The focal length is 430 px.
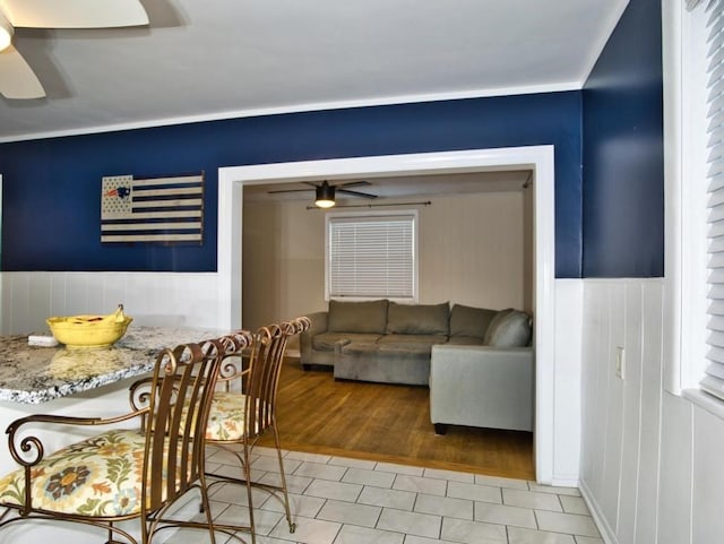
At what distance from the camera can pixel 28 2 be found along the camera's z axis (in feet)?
4.61

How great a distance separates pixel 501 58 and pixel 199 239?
2210 millimetres

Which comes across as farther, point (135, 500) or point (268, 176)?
point (268, 176)

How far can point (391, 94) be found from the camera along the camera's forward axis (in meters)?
2.65

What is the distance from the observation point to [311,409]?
3887 mm

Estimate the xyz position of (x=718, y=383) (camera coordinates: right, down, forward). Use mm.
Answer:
(931, 292, 1127)

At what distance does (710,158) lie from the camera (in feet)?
3.92

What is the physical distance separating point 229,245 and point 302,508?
1.70 meters

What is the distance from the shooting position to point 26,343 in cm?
171

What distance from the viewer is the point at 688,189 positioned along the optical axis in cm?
122

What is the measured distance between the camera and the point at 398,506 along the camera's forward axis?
7.21 ft

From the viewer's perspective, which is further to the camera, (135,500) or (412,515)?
(412,515)

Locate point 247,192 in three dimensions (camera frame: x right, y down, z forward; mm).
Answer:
(-1539, -1062, 5789)

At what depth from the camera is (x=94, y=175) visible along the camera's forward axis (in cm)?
333

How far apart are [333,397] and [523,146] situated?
294 cm

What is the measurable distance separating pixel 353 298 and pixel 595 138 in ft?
14.1

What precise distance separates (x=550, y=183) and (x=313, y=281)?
4314mm

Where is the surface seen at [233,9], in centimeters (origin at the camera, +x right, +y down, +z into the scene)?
(-53, -109, 180)

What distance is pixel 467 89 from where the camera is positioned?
2568mm

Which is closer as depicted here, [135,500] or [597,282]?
[135,500]

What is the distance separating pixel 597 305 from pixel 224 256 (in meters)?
2.28

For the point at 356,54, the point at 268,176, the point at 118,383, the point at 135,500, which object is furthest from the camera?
the point at 268,176

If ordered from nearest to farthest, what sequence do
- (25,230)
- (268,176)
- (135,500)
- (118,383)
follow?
(135,500), (118,383), (268,176), (25,230)
